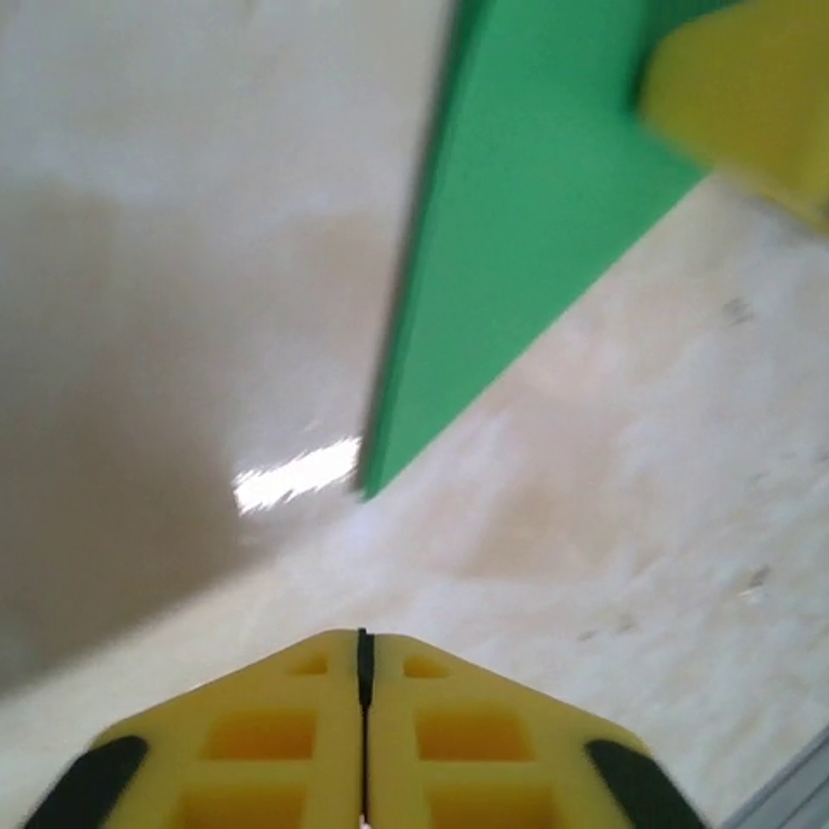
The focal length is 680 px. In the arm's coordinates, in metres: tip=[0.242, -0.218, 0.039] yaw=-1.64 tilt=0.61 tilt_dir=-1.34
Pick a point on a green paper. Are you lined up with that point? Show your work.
Green paper: at (548, 180)
Spot straight below the gripper: (285, 591)
Gap right in the image ≈ 0.051 m
Gap up in the image ≈ 0.067 m
Image right, in the arm's axes = (cos(yaw), sin(yaw)) = (cos(-1.64), sin(-1.64)) = (-0.069, -0.998)
Image up, in the arm's axes = (-sin(yaw), cos(yaw)) = (0.998, -0.069)
Move = gap right · image right + gap up · image up = 0.051 · (-0.069, -0.998) + 0.067 · (0.998, -0.069) = (0.063, -0.056) m
New position = tip + move = (0.242, -0.218) + (0.063, -0.056) = (0.305, -0.274) m
Length of the move = √(0.063² + (-0.056)²) = 0.084 m
Lined up (within 0.02 m)? 0.084 ≥ 0.02, so no
